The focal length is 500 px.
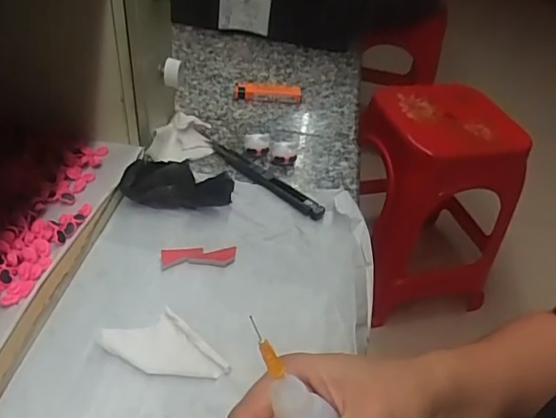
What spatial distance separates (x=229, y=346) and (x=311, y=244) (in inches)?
5.00

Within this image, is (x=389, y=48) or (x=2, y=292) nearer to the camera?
(x=2, y=292)

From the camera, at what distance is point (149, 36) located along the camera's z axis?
446 millimetres

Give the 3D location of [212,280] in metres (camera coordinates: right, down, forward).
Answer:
(-0.050, 0.055, 0.376)

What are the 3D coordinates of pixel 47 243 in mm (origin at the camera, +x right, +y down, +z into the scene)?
(-166, 25, 353)

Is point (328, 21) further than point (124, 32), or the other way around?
point (328, 21)

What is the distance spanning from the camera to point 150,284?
1.198 feet

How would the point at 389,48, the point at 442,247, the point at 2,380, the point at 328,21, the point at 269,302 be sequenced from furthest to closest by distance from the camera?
the point at 389,48 > the point at 442,247 > the point at 328,21 > the point at 269,302 > the point at 2,380

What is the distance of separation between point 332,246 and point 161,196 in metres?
0.151

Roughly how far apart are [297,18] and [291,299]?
0.523 m

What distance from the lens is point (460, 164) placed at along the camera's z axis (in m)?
1.092

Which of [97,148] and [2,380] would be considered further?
[97,148]

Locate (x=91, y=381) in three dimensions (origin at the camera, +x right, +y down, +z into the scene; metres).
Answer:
(-0.116, 0.107, 0.302)

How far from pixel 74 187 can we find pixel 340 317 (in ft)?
0.780

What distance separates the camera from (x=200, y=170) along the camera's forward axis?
47.9 cm

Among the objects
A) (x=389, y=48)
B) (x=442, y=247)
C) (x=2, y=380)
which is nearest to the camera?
(x=2, y=380)

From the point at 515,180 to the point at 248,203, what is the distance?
936mm

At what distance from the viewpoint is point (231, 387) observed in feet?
1.009

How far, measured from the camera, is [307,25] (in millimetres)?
807

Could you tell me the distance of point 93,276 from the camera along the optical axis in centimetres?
36.8

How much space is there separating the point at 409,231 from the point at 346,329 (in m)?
0.851

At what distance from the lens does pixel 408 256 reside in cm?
122.0

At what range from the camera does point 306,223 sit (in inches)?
17.38
